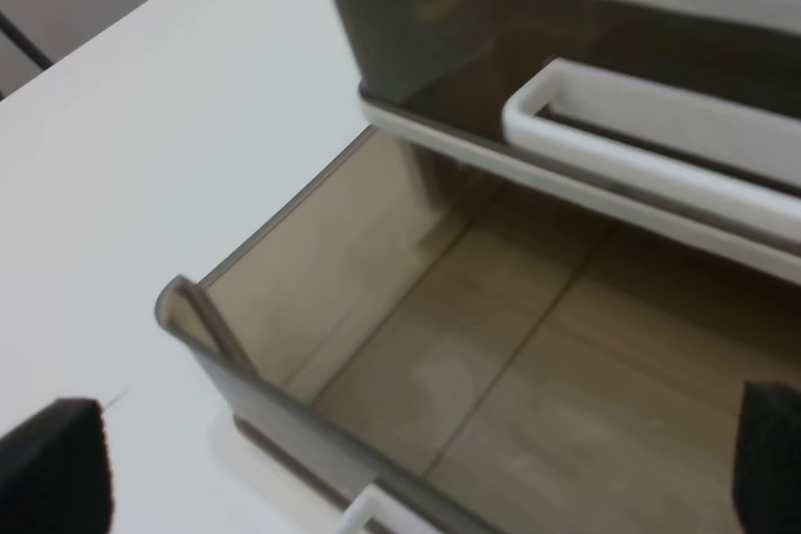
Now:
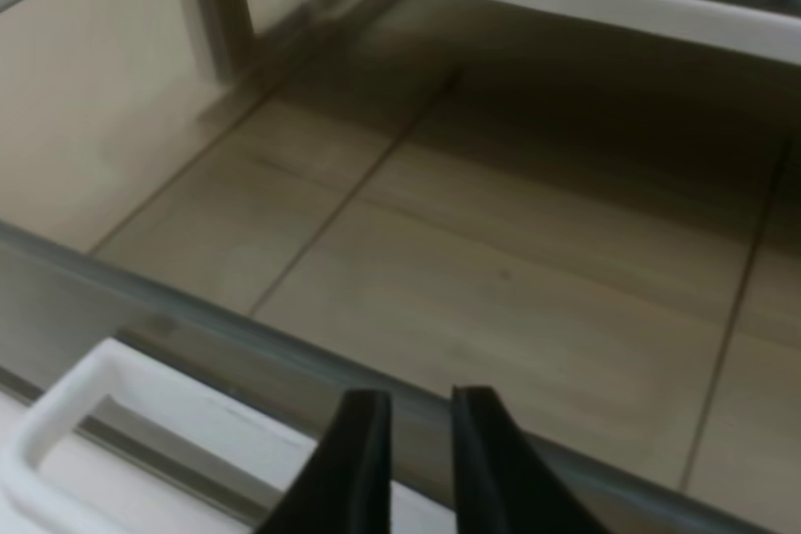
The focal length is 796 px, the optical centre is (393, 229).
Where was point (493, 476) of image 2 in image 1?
on the gripper
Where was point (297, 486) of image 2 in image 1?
on the gripper
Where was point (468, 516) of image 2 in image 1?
on the gripper
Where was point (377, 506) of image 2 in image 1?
on the gripper
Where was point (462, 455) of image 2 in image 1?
on the gripper
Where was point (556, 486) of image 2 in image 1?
on the gripper
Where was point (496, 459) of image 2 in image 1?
on the gripper
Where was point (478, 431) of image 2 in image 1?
on the gripper
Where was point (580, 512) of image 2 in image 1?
on the gripper
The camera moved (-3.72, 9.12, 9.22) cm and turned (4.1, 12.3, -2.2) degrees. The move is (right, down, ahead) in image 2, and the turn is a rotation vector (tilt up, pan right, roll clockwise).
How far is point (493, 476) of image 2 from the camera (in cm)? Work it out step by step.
Same point in image 1: it moves with the camera, so can't triangulate
Estimated depth ≈ 9.1 cm
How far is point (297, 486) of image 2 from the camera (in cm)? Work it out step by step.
Same point in image 1: it moves with the camera, so can't triangulate
Estimated depth ≈ 8.7 cm
